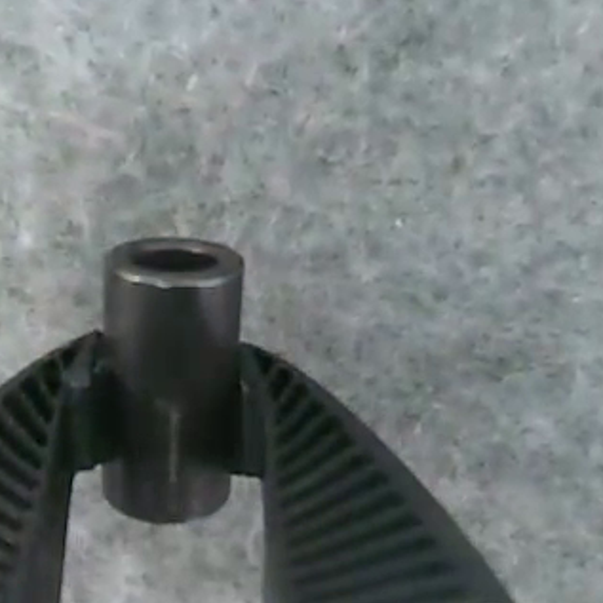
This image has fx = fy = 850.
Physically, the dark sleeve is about 4.0 cm in length.
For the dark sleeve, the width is 1.7 cm.
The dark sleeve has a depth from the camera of 11.3 cm.
